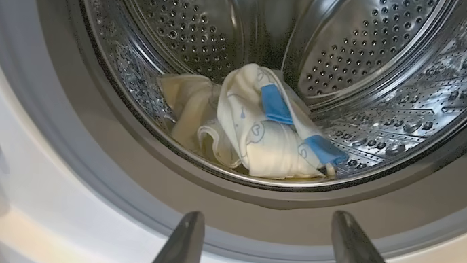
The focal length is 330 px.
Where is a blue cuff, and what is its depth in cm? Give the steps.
Position in the image: (277, 112)
Opposite edges: (264, 85), (283, 123)
Size in pixels = √((283 - 264)² + (123 - 85)²) = 42 px
Real size ≈ 3.9 cm
Depth = focal length · real size / size in pixels = 330 · 3.9 / 42 = 30.6 cm
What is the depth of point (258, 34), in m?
0.51
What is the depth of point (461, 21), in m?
0.42
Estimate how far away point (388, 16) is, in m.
0.47
